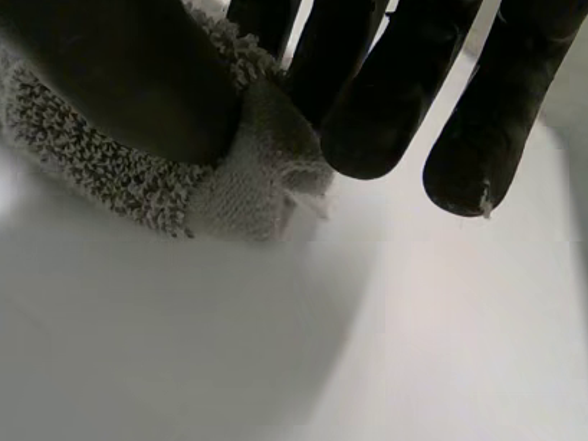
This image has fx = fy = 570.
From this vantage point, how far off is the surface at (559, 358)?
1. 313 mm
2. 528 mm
1

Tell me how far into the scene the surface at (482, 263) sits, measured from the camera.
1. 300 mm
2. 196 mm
1

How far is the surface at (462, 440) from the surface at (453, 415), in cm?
1.0 cm

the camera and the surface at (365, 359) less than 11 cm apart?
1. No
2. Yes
1

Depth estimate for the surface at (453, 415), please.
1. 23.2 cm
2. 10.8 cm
1

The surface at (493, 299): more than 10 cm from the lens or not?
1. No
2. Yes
2

